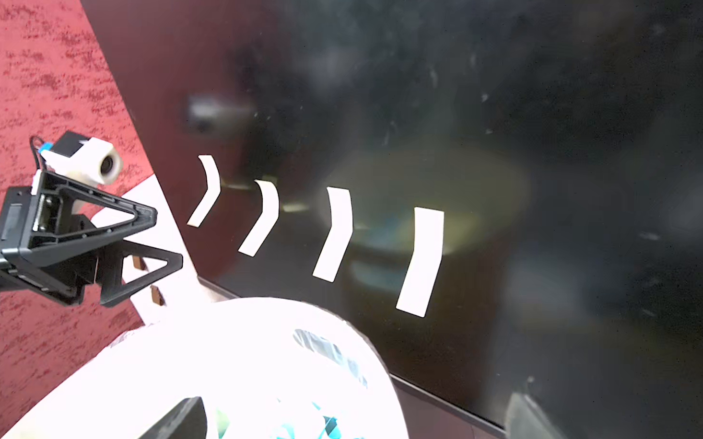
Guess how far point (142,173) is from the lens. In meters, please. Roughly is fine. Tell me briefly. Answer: Depth: 0.71 m.
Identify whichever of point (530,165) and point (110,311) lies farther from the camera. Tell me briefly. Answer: The farther one is point (110,311).
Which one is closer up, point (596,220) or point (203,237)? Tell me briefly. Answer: Should be point (596,220).
